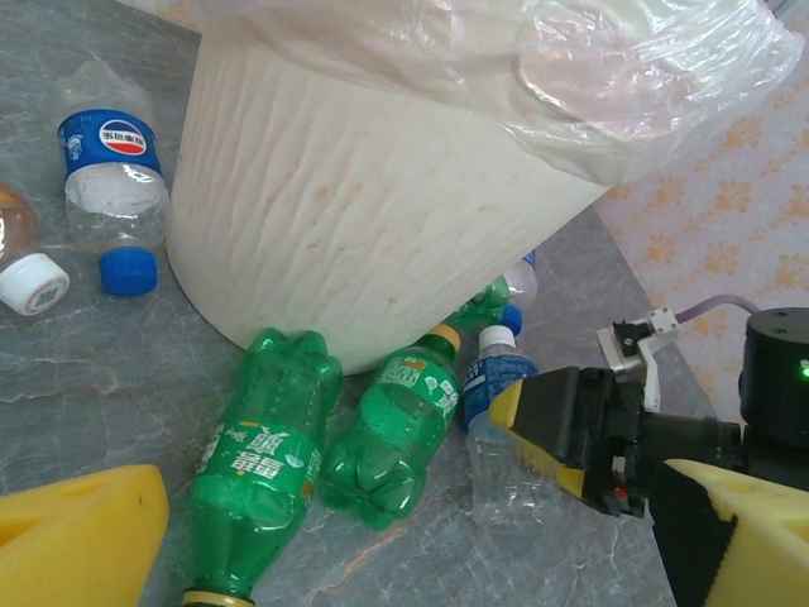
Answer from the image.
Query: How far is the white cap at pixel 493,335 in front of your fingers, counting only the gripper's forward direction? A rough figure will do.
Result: Roughly 29 cm.
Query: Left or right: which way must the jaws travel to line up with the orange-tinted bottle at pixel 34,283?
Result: For the orange-tinted bottle at pixel 34,283, it's left.
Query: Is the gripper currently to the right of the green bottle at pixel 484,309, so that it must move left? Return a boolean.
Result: False
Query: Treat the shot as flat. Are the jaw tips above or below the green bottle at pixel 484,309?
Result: The jaw tips appear below the green bottle at pixel 484,309 in the shot.
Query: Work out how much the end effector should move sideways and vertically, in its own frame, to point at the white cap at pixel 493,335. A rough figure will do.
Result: Shift 7 cm right and 13 cm down.
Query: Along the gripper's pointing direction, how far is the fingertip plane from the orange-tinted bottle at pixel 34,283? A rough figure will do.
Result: Roughly 15 cm ahead of the tips.
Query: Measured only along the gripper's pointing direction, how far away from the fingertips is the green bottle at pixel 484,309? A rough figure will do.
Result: Around 32 cm to go.
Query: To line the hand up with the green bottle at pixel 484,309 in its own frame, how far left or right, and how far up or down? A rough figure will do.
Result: You'd move 7 cm right and 12 cm down.
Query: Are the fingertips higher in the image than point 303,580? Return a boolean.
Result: True.
